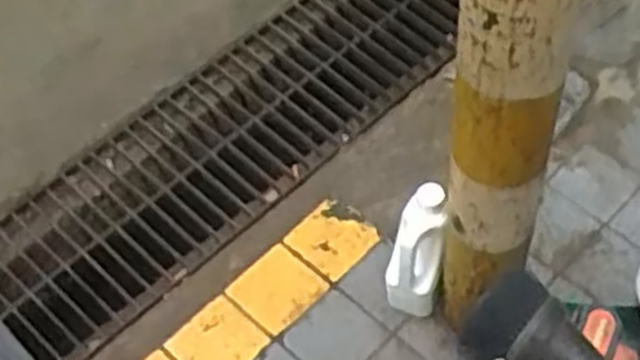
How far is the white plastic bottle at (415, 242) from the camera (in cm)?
160.2
